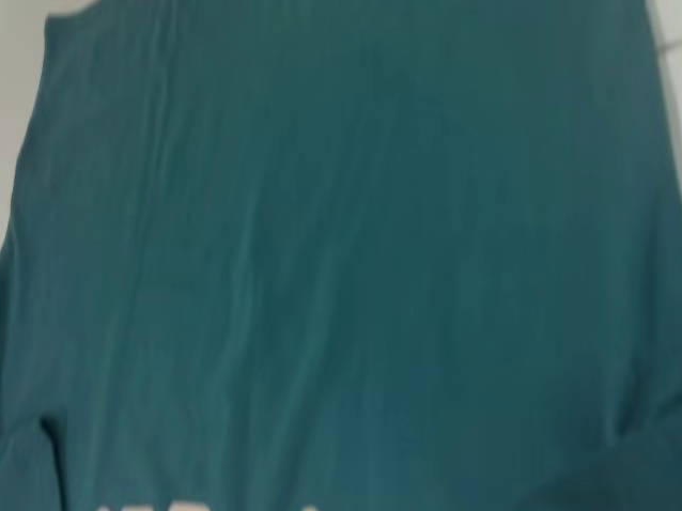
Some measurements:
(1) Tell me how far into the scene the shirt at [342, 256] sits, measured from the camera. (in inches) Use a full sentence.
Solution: The shirt at [342, 256] lies at roughly 14.5 in from the camera.
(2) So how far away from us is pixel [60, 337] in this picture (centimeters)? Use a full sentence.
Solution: The camera sees pixel [60, 337] at a depth of 47.9 cm.
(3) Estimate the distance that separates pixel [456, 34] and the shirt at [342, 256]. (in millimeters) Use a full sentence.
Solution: The direct distance between pixel [456, 34] and the shirt at [342, 256] works out to 147 mm.
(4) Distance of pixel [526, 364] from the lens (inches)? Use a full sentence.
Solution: The distance from the camera to pixel [526, 364] is 11.5 in.
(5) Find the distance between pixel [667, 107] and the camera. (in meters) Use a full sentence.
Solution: Pixel [667, 107] is at a depth of 0.301 m.
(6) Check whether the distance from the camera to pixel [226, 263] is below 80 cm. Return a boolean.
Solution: True
